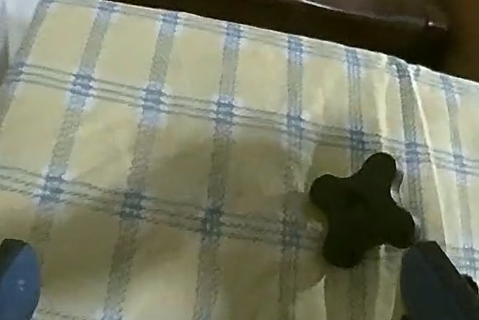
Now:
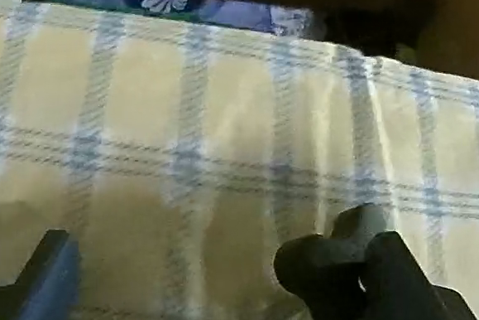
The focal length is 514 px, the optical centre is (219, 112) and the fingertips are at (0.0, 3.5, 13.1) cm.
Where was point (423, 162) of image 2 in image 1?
[451, 137]
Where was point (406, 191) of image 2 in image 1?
[440, 154]
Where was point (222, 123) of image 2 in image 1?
[315, 101]
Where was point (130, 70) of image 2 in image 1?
[250, 63]
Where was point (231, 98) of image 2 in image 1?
[320, 87]
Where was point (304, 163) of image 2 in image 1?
[371, 129]
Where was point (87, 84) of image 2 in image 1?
[221, 70]
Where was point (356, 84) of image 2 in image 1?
[403, 81]
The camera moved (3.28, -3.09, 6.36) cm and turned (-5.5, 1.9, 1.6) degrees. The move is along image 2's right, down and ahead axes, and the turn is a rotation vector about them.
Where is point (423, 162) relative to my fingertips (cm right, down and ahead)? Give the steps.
Match in image 1: (451, 137)
Lens distortion: large, but it has little effect on this depth
Corrected for the turn = (451, 137) rotated by (5.5, -1.9, -1.6) degrees = (431, 81)
Disparity in y = 81 − 162 = -81 px
Pixels from centre = 81 − 112 = -31 px
Depth = (focal length × move down − pixels from centre × move ahead) / disparity = (514 × (-3.09) − (-31) × 6.36) / (-81) = (-1588.26 − (-197.16)) / (-81) = -1391.1 / (-81) = 17.2 cm
Right of the camera ≈ 7.2 cm
Down from the camera ≈ 1.8 cm
From the fingertips = (right, down, depth) − fingertips = (7.2, 1.8, 17.2) − (0.0, 3.5, 13.1) = (7.2, -1.7, 4.1) cm
Between the fingers? no
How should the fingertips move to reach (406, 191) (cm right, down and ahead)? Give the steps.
Match in image 1: (440, 154)
Lens distortion: large, but it has little effect on this depth
Corrected for the turn = (440, 154) rotated by (5.5, -1.9, -1.6) degrees = (420, 98)
Disparity in y = 98 − 191 = -93 px
Pixels from centre = 98 − 112 = -14 px
Depth = (focal length × move down − pixels from centre × move ahead) / disparity = (514 × (-3.09) − (-14) × 6.36) / (-93) = (-1588.26 − (-89.04)) / (-93) = -1499.22 / (-93) = 16.1 cm
Right of the camera ≈ 6.2 cm
Down from the camera ≈ 2.6 cm
From the fingertips = (right, down, depth) − fingertips = (6.2, 2.6, 16.1) − (0.0, 3.5, 13.1) = (6.2, -0.9, 3.0) cm
Between the fingers? no
